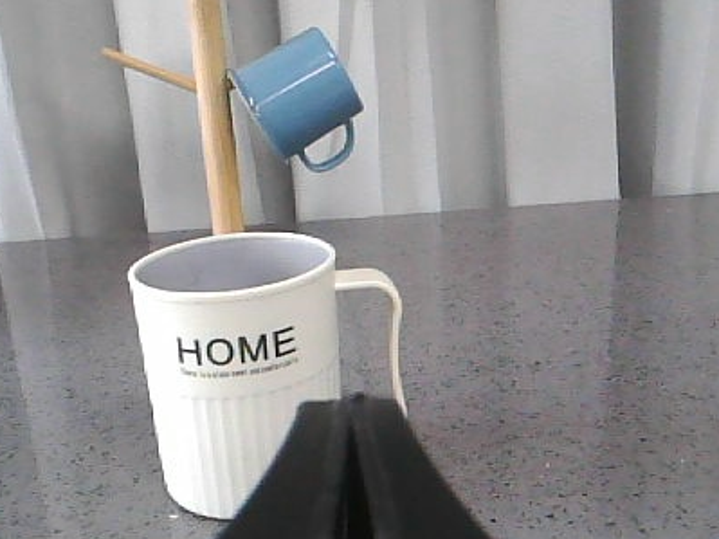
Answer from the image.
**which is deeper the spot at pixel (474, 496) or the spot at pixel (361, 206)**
the spot at pixel (361, 206)

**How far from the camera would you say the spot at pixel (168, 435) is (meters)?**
0.354 metres

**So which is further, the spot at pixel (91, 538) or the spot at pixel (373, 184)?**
the spot at pixel (373, 184)

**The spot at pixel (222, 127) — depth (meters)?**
0.601 metres

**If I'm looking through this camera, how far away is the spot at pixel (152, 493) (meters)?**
0.378 metres

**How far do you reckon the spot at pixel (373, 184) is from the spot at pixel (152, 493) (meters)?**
0.438 metres

